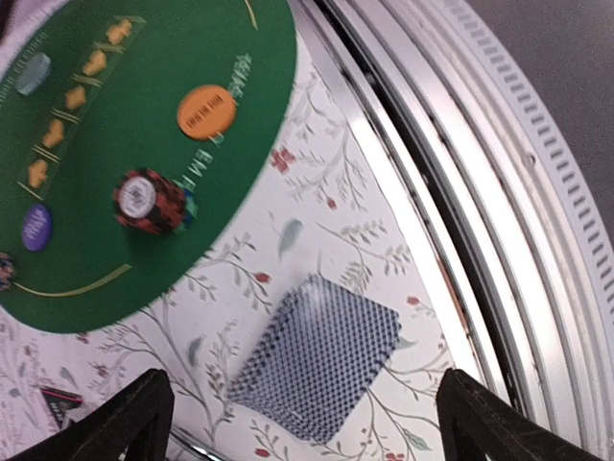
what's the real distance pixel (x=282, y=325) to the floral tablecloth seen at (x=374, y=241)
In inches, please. About 3.3 inches
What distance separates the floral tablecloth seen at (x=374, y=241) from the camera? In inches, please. About 8.6 inches
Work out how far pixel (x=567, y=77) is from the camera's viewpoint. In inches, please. About 8.8 inches
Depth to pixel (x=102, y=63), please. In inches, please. About 11.0 inches
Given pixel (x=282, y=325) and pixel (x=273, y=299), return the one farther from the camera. Pixel (x=273, y=299)
